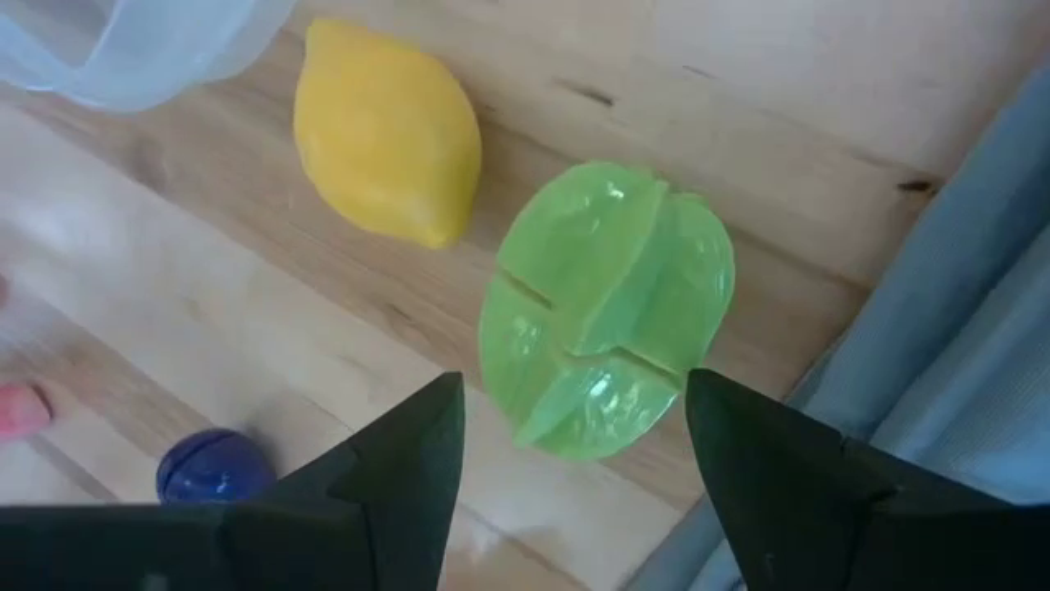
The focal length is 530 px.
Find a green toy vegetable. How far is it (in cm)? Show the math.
Location: (611, 288)
Edge pixels: (530, 445), (662, 180)
Size in pixels = sqrt((662 - 530)^2 + (445 - 180)^2) = 296 px
Actual size ≈ 6.2 cm
Distance = focal length * actual size / size in pixels = 530 * 6.2 / 296 = 11.1 cm
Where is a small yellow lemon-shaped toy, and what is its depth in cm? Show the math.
Location: (388, 138)
Edge pixels: (296, 112), (479, 157)
Size in pixels = sqrt((479 - 296)^2 + (157 - 112)^2) = 188 px
Actual size ≈ 4.4 cm
Distance = focal length * actual size / size in pixels = 530 * 4.4 / 188 = 12.4 cm
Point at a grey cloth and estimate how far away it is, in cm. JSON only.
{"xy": [927, 384], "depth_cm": 10.8}
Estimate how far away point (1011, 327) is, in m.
0.096
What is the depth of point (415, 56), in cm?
12.2
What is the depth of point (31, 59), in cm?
14.1
